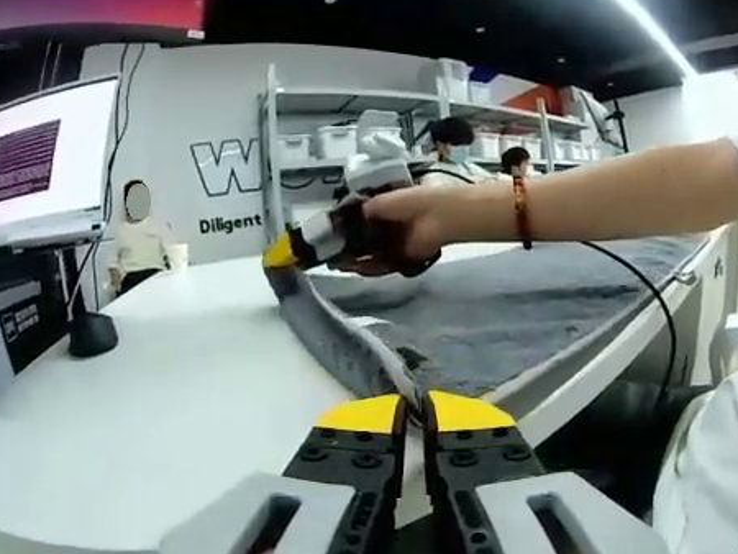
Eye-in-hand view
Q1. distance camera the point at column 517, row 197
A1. Approximately 10.4 in.

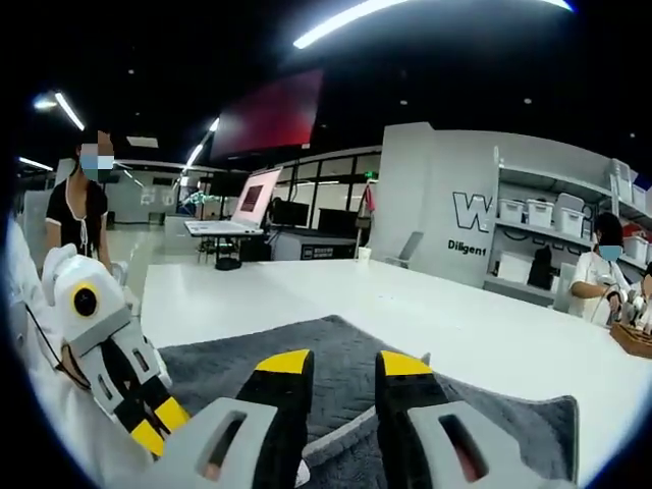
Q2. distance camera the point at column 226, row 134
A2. Approximately 30.1 in.

